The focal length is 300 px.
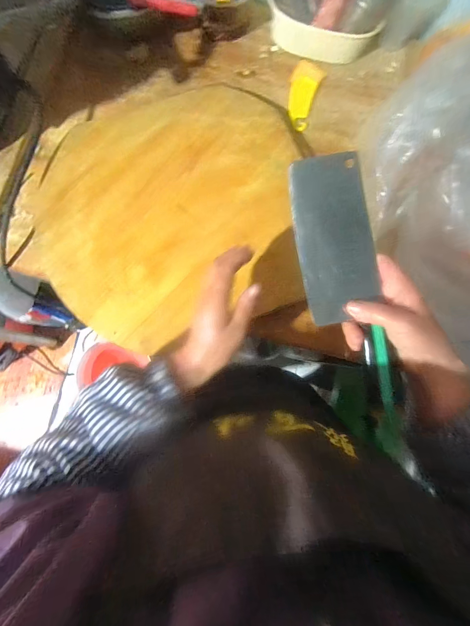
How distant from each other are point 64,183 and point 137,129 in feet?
0.424

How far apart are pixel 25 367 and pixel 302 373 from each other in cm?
98.5

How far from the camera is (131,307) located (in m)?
0.403

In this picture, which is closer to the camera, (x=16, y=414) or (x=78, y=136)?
(x=78, y=136)

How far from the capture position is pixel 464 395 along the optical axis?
0.910 ft

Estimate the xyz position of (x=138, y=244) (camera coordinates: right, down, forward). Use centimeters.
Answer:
(-13.7, -9.7, 41.9)

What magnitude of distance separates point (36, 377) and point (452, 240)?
1.247 m

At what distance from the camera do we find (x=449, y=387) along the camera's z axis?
0.284m

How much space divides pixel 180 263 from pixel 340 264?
21.8 cm

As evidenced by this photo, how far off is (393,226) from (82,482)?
43.2cm

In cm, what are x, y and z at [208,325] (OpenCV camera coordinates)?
(-2.7, 1.3, 30.4)

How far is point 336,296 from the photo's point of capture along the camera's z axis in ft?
1.013

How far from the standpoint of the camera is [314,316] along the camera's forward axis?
310 mm

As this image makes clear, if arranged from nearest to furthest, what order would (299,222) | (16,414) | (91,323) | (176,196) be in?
(299,222)
(91,323)
(176,196)
(16,414)

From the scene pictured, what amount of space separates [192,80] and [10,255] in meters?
0.379

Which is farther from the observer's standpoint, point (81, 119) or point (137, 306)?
point (81, 119)

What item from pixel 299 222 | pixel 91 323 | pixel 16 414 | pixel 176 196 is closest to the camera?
pixel 299 222

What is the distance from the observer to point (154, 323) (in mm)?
405

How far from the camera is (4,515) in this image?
21.4 centimetres

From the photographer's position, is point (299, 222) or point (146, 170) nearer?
point (299, 222)

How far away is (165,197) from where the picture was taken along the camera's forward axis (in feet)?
1.408

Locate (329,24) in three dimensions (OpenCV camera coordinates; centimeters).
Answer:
(14.0, -42.8, 43.9)

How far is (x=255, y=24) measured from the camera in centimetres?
49.9
